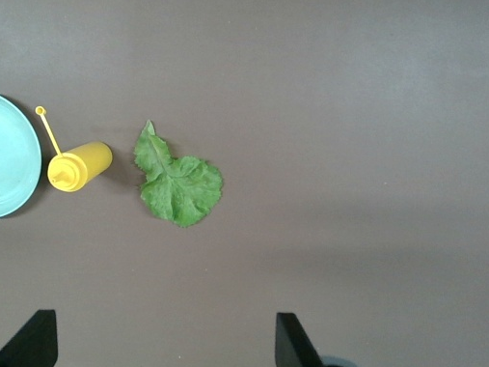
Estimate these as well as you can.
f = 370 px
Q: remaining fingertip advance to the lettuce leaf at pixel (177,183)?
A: 414 millimetres.
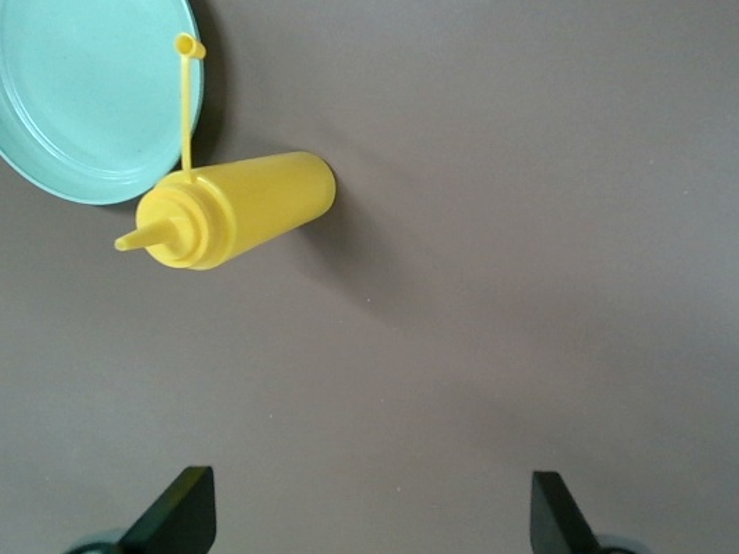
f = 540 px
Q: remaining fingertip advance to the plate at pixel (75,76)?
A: 251 millimetres.
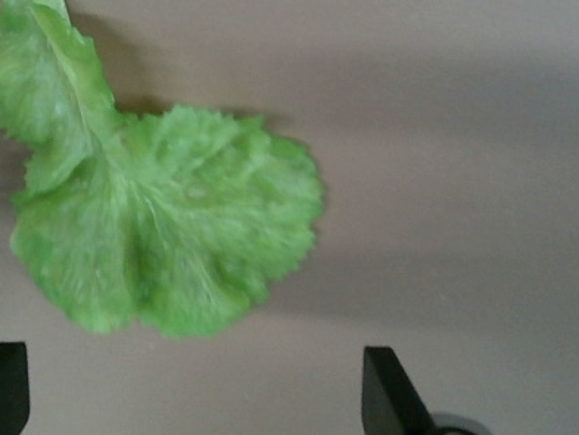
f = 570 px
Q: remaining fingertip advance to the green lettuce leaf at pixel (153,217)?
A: 70 millimetres.
